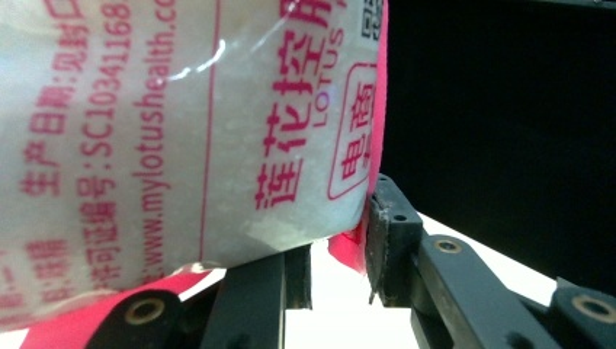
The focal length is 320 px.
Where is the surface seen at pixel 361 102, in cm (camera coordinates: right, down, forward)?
(1.1, -1.5, 6.6)

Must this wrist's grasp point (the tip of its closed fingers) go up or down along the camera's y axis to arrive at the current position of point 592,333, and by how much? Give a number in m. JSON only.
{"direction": "down", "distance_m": 0.018}

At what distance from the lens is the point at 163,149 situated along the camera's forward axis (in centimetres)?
5.0

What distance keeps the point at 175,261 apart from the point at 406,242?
0.169ft

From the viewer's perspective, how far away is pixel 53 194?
0.152ft

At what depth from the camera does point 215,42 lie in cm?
4.8

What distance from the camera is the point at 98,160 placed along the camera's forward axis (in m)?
0.047

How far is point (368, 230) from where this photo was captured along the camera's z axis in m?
0.087

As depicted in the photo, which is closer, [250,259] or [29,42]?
[29,42]

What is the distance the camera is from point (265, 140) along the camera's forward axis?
5.7 cm

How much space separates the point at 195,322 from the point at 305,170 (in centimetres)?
3.7

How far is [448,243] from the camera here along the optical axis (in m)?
0.074

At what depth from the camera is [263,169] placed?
5.9cm

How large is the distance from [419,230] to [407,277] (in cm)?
1.3

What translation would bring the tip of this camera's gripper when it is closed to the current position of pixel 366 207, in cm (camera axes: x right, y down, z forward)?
(0.7, 0.2, -2.6)

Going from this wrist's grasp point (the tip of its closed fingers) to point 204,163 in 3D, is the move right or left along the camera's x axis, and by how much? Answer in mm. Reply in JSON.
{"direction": "left", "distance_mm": 27}

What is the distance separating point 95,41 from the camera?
0.144 feet

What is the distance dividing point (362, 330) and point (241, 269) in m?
0.144

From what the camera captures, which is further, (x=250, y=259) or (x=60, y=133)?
(x=250, y=259)

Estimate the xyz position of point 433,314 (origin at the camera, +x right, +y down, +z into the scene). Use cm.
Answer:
(2.8, 3.2, 7.1)

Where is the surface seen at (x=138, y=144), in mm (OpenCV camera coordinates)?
(-26, -5, 48)

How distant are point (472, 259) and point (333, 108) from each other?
44mm

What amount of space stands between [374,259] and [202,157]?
53 mm

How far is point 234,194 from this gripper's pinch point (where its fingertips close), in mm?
60
